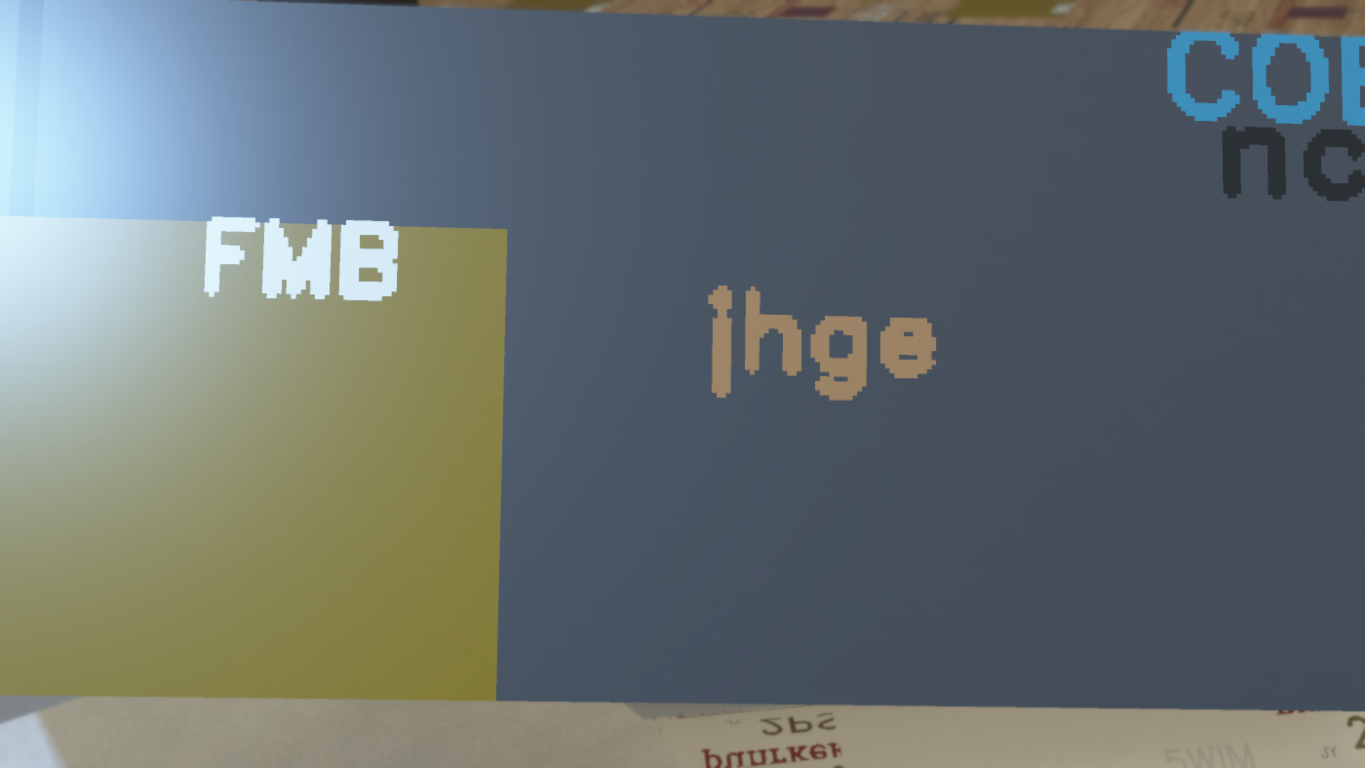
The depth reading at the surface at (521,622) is 17 centimeters.
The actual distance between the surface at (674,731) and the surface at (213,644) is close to 15 centimeters.
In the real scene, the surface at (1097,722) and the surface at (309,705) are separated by 12 centimeters, point to point.
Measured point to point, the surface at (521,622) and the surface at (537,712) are 14 centimeters apart.
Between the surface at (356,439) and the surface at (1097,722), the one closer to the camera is the surface at (356,439).
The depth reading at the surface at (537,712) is 31 centimeters.
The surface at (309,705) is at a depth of 33 centimeters.
